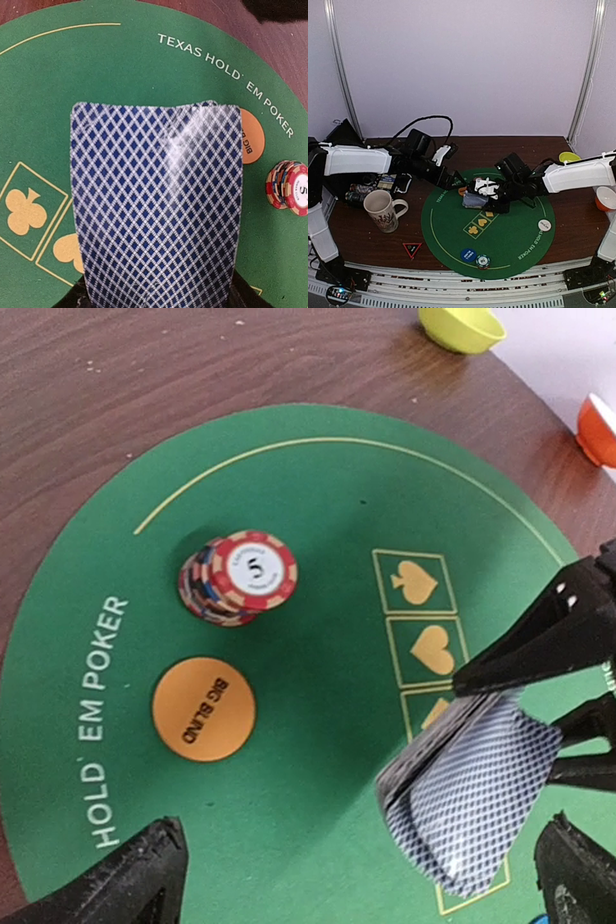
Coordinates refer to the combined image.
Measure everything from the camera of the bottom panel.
In camera coordinates, the orange button at column 203, row 707 has a depth of 19.0 cm.
Counting only the direction the gripper points, the playing cards at column 471, row 803 is ahead of the jaw tips by 4.6 cm.
The side-to-side move that centers the gripper on the playing cards at column 471, row 803 is 4.1 cm right.
